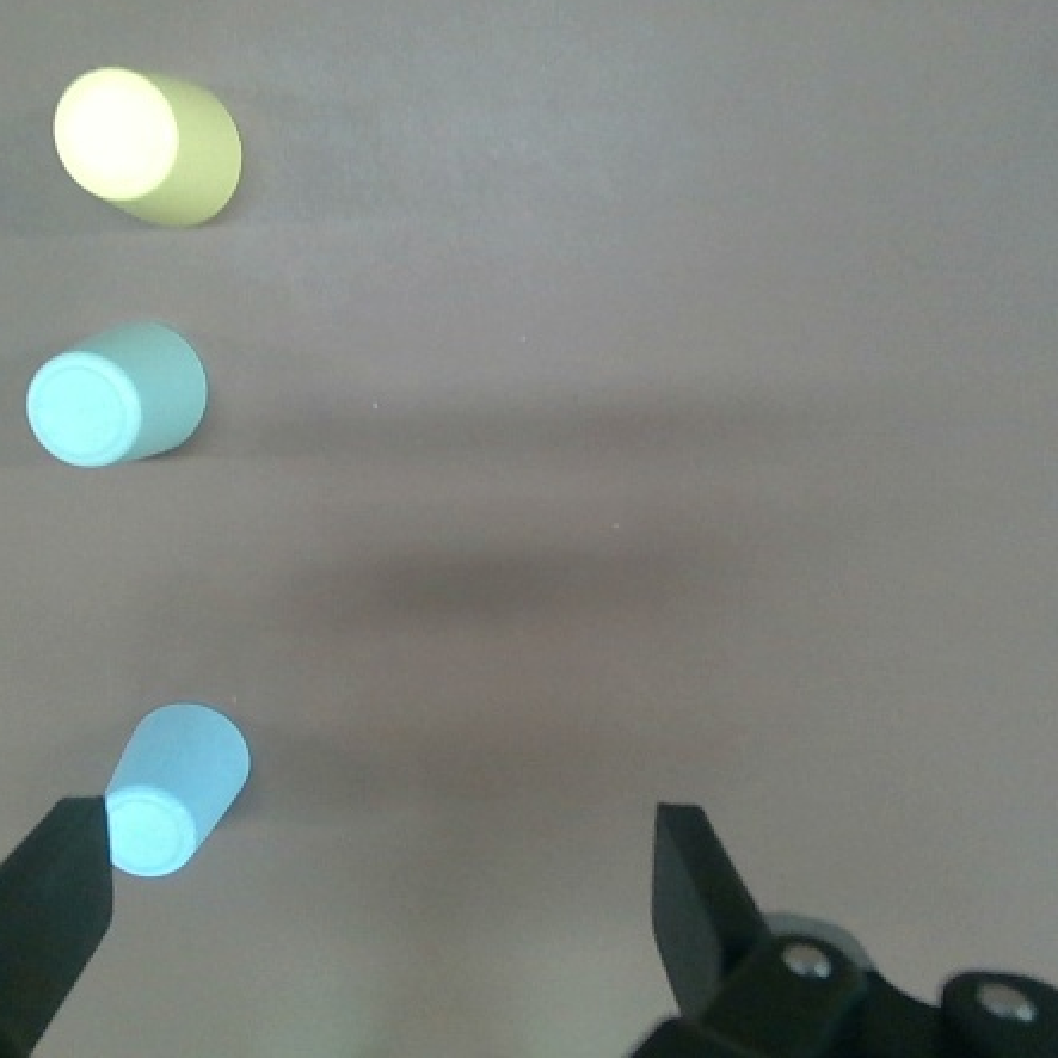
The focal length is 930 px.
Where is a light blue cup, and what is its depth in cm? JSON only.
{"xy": [175, 789], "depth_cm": 50.4}
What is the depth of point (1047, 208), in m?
0.491
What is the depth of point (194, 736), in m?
0.549
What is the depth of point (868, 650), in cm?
55.2
